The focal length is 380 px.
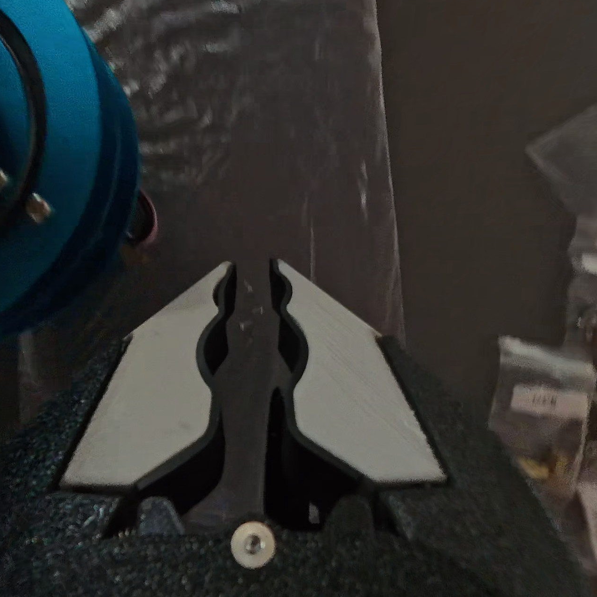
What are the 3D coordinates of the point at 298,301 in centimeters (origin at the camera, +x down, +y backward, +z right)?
(0.1, -11.0, -0.1)

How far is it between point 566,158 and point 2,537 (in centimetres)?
22.6

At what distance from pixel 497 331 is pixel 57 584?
17.4 cm

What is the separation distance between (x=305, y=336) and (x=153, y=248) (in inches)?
4.12

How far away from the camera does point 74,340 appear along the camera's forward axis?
0.535ft

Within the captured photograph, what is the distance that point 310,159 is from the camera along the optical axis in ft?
0.574

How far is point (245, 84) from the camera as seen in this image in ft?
0.576

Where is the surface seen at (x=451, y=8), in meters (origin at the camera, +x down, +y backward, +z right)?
(-0.132, -0.183, 0.068)

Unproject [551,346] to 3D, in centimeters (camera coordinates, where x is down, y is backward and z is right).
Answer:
(2.1, -17.4, 10.5)

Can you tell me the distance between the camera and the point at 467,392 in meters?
0.172

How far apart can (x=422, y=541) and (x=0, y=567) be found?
0.060 metres

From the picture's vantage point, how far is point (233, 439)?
6.46 inches

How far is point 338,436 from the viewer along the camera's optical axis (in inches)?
2.82

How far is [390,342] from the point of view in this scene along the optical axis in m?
0.096

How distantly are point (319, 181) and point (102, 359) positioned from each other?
0.125m

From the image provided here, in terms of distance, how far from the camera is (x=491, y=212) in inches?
6.99

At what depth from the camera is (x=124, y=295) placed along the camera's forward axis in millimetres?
166

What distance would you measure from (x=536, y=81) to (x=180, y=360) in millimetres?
197
